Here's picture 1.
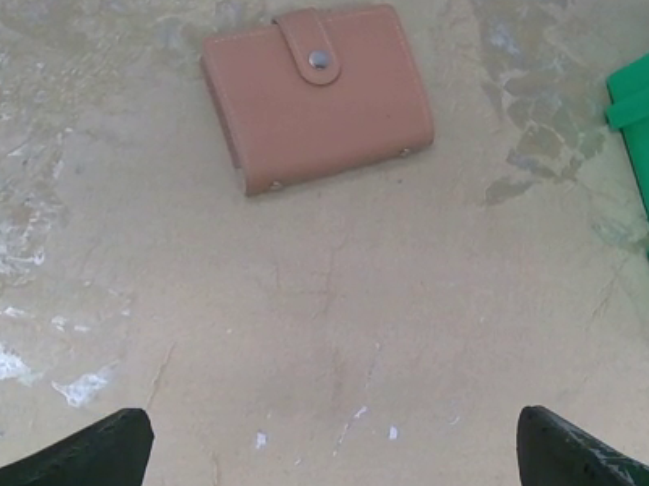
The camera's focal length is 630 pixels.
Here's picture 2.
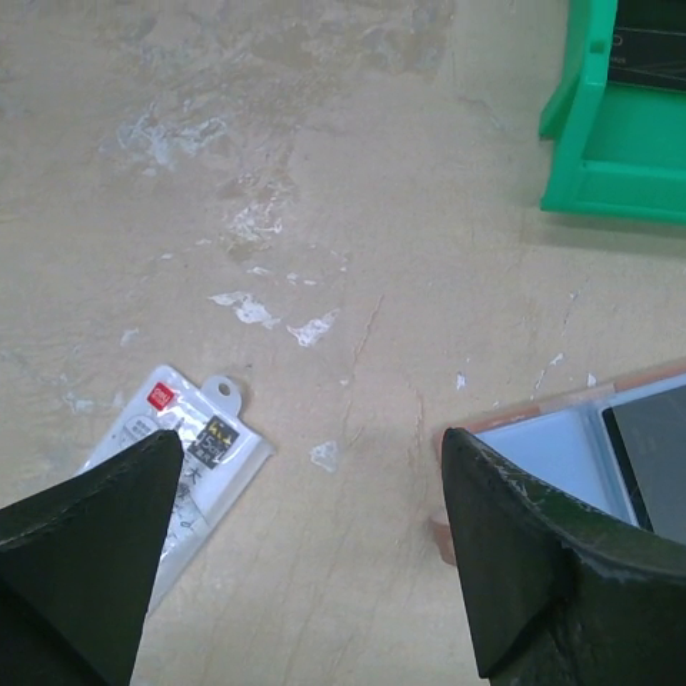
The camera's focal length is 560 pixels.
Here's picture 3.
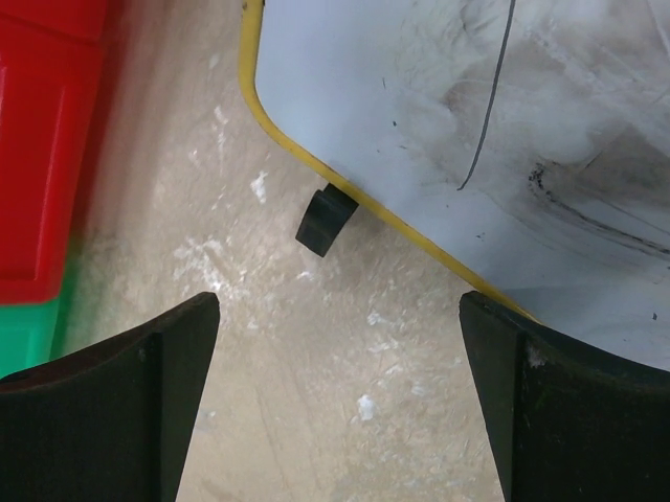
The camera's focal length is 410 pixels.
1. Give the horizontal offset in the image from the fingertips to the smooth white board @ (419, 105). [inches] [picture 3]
Right: 1.1 inches
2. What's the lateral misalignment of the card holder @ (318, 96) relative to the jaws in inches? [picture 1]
Left: 0.5 inches
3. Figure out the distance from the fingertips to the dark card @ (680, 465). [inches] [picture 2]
9.2 inches
